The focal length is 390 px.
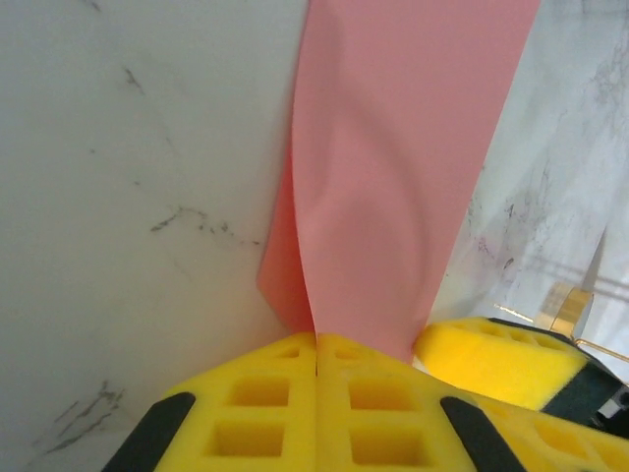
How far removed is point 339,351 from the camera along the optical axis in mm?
81

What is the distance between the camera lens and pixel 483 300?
0.701 feet

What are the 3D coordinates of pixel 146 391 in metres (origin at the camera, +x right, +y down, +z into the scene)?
(-0.032, 0.030, 0.073)

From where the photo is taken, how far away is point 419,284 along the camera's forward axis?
145 millimetres

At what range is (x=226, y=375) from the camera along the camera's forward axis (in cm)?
7.0

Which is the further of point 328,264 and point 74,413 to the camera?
point 328,264

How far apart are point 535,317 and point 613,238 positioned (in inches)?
13.30

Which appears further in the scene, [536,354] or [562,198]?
[562,198]

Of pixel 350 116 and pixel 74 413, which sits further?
pixel 350 116

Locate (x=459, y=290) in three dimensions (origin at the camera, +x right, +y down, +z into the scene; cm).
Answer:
(6.9, 2.6, 18.1)

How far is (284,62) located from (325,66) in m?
0.011

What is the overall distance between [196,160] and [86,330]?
3.3 centimetres

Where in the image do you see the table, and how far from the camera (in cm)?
(118,147), 5.7 cm

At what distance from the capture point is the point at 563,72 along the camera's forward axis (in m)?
0.195

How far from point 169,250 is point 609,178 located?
1.684 ft

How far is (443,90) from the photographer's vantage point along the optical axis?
0.386ft

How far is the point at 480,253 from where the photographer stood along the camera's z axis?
185 mm

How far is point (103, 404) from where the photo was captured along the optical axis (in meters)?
0.068
